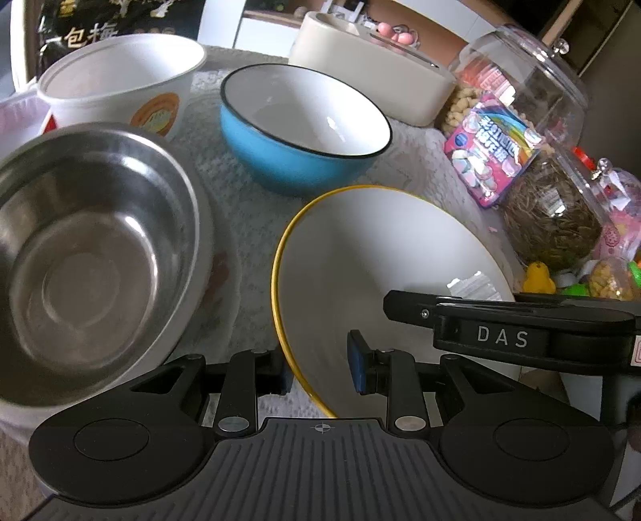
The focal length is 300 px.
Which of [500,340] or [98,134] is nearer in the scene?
[500,340]

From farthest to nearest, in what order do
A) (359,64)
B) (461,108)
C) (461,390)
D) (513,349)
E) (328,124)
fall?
(461,108) > (359,64) > (328,124) > (513,349) > (461,390)

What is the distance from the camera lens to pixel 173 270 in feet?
0.510

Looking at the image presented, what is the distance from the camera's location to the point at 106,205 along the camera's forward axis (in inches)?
6.22

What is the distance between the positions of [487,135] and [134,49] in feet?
1.480

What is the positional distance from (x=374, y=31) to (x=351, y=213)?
0.395m

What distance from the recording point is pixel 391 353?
0.100 metres

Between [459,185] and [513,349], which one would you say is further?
[459,185]

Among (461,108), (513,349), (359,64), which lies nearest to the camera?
(513,349)

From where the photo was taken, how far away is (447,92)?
362mm

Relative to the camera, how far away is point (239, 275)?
15.2 centimetres

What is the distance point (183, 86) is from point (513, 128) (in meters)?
0.389

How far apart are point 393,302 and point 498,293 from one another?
6.8 cm

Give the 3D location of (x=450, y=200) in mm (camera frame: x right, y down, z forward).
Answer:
(156, -78, 337)

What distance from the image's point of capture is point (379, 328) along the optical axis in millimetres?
189

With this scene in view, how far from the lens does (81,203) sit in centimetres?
14.9

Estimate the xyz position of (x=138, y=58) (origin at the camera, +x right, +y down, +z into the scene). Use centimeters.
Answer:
(-18.0, -20.2, 19.9)

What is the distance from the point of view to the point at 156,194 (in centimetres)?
15.3

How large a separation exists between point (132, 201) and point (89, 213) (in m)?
0.037

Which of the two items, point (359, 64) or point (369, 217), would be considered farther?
point (359, 64)

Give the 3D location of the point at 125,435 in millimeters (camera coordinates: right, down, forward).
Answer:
(-43, 38, 47)

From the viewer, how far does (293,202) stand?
0.244 m

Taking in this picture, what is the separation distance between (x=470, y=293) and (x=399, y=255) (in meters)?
0.054
